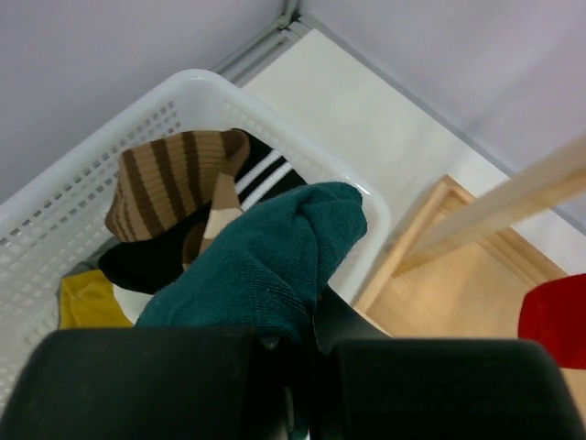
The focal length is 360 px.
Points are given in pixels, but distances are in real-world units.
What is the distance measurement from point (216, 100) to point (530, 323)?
1.207 ft

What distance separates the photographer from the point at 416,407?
0.098 feet

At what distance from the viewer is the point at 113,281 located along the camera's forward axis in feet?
1.008

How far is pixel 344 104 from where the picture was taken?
0.533m

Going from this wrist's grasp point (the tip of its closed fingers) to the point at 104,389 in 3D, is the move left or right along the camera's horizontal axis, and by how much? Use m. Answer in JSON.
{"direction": "left", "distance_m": 0.018}

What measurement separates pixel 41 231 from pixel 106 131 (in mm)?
103

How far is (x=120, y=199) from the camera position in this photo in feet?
1.013

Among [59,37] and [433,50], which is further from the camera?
[433,50]

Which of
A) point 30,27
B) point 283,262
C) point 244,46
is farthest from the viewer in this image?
point 244,46

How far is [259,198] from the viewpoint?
35.9 cm

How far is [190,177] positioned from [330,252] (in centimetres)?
22.4

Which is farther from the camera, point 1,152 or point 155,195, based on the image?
point 1,152

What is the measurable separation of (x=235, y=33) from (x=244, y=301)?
0.541m

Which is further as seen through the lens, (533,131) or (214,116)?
(533,131)

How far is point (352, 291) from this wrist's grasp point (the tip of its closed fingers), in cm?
18.0

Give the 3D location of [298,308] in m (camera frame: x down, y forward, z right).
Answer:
(0.021, 0.086, 0.000)

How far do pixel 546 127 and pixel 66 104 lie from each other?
608 mm

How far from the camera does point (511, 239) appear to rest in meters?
0.454

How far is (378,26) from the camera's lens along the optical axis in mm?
544

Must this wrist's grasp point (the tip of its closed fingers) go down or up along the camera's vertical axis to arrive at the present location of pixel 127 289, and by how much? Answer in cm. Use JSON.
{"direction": "down", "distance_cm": 4.0}

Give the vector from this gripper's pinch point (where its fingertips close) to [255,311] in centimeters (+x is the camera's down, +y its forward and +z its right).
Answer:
(0.2, -6.7, -1.1)

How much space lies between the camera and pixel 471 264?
0.475 meters

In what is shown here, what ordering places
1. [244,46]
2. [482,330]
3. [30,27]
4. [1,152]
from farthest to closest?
[244,46], [482,330], [1,152], [30,27]

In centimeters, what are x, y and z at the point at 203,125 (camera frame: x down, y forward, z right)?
(-10.6, 39.8, -10.5)

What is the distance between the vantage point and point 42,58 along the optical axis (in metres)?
0.306

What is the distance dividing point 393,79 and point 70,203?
0.510 meters

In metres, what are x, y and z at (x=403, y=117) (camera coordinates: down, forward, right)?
(-0.158, 0.550, 0.163)
